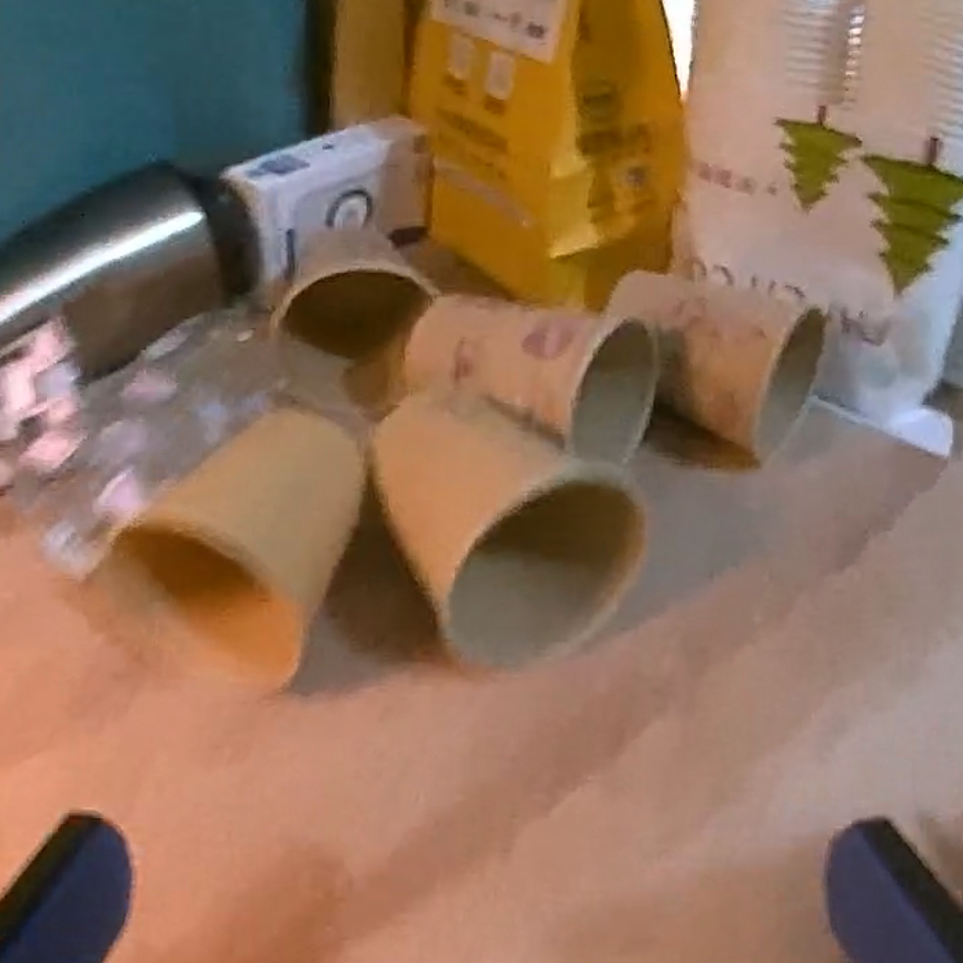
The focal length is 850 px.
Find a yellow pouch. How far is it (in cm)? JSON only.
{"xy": [542, 69], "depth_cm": 32.4}
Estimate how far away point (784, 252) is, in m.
0.330
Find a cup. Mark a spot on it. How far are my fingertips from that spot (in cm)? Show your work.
Where the fingertips would meet: at (467, 818), depth: about 13.1 cm
Cup: at (503, 573), depth: about 29.7 cm
Forward = object depth - fingertip depth = 29.7 - 13.1 = 16.6 cm
Right of the fingertips: about 1.2 cm
Down from the fingertips: about -4.3 cm
Straight-line distance = sqrt(forward^2 + right^2 + down^2) = sqrt(16.6^2 + 1.2^2 + (-4.3)^2) = 17.2 cm
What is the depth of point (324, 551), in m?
0.259
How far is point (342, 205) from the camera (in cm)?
41.1
